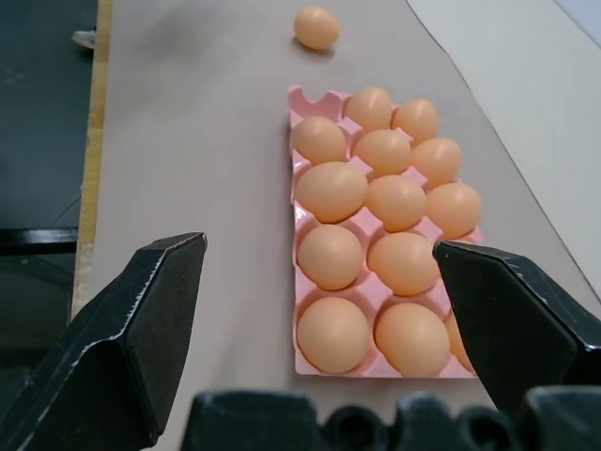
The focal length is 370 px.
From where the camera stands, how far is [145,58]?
0.322m

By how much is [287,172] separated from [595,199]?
32.4 centimetres

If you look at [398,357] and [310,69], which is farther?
[310,69]

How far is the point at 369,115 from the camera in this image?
0.979 ft

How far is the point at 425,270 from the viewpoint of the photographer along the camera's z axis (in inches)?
8.55

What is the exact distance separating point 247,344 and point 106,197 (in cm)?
13.2

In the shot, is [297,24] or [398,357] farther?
[297,24]

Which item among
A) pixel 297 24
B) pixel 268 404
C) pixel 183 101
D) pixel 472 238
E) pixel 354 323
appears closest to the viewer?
pixel 268 404

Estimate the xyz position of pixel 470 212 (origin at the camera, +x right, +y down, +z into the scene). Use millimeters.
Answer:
(121, -8, 256)

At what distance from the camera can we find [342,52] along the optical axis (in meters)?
0.406

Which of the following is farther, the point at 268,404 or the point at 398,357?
the point at 398,357

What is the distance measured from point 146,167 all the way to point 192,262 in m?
0.193

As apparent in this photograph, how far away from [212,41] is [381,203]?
0.244 metres

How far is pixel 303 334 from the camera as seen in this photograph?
0.194 meters

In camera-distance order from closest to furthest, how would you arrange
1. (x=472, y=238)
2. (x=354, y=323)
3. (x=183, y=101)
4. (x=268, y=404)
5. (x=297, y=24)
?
(x=268, y=404), (x=354, y=323), (x=472, y=238), (x=183, y=101), (x=297, y=24)

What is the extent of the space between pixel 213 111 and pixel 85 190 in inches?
4.73

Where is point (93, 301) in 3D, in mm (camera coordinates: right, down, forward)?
(-35, 13, 64)

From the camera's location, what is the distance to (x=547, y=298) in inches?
2.57

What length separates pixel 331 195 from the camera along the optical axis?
0.765 ft

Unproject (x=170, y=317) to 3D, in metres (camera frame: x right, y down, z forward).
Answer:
(-0.025, 0.019, 0.074)

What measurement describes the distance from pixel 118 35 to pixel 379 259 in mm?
305

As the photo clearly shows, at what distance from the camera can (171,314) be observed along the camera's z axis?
7.4cm

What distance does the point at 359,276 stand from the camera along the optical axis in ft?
0.727
